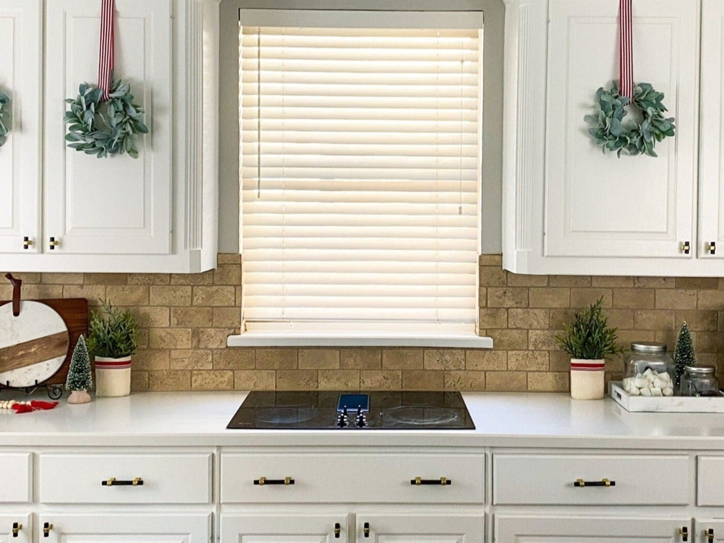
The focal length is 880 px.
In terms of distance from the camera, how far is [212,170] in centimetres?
297

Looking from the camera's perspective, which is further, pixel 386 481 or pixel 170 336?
pixel 170 336

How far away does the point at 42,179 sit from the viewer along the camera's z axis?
272cm

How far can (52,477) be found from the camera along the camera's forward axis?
2483 mm

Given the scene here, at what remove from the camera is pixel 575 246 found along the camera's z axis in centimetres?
273

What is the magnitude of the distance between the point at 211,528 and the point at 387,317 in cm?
100

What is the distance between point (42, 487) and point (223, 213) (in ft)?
3.59

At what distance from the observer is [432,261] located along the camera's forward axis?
3143mm

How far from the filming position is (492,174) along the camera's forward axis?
307cm

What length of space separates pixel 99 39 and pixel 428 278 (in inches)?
53.4

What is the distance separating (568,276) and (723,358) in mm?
618

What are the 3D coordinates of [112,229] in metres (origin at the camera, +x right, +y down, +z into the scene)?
(-0.77, -0.13, 2.73)

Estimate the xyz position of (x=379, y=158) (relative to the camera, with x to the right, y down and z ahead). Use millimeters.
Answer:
(63, -401, 3112)

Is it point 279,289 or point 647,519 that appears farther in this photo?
point 279,289

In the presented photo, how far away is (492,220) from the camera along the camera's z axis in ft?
10.1

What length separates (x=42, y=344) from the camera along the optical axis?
2.95m

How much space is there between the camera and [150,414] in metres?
2.71

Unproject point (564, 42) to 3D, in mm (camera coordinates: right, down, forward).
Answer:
(627, -711, 2710)

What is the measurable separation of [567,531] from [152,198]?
5.19ft

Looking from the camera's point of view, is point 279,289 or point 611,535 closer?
point 611,535

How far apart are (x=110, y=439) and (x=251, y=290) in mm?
842
